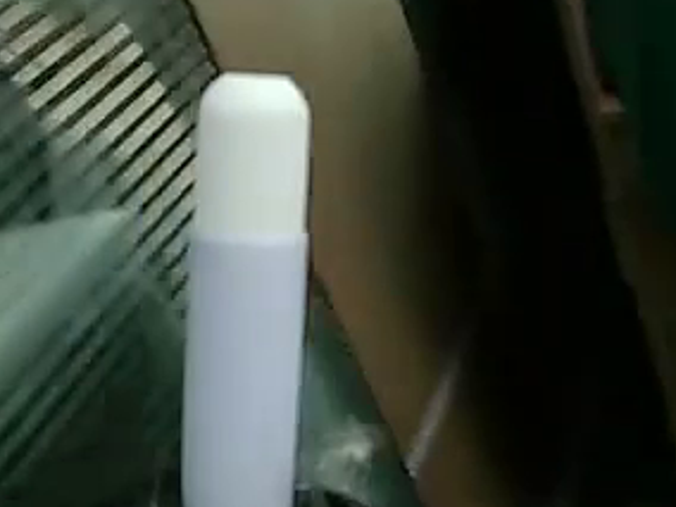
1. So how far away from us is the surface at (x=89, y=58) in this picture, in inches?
~42.5 in
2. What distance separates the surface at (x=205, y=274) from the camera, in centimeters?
~12.7 cm
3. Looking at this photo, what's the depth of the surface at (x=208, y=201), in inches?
~5.0 in
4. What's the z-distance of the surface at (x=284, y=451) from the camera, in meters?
~0.130 m
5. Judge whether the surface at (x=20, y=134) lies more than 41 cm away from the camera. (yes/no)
yes
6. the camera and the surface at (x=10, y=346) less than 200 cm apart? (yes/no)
yes
